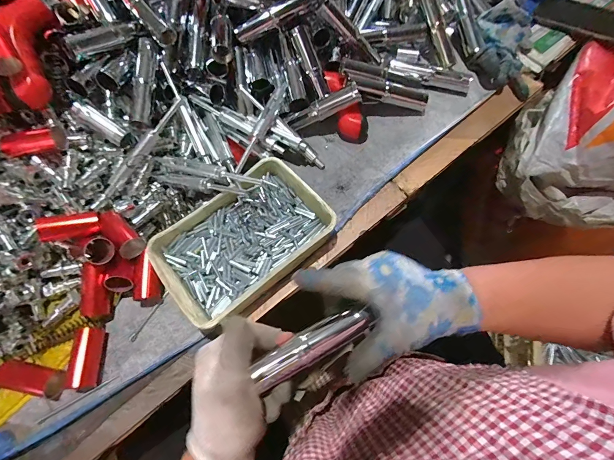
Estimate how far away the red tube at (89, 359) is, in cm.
37.5
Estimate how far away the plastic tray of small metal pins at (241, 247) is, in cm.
40.9
